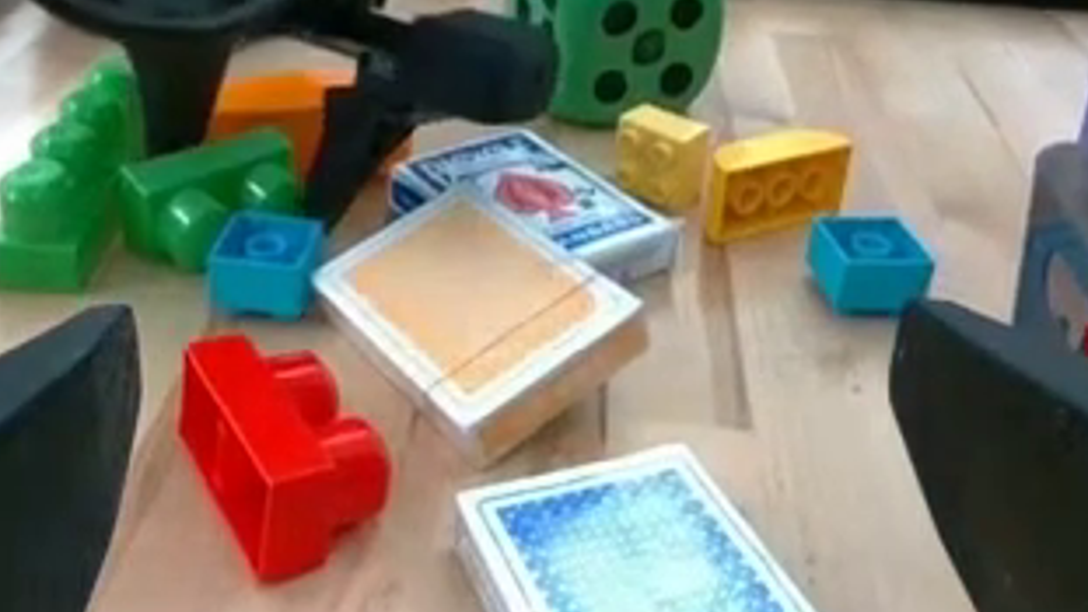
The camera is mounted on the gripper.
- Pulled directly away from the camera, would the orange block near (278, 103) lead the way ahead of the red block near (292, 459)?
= yes
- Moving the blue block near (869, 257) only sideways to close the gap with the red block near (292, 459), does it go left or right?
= left
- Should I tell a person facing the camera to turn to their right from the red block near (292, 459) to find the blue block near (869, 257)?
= no
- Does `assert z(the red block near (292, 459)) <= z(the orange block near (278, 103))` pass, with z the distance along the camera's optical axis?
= yes
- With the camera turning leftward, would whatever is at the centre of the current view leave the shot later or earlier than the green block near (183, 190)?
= earlier
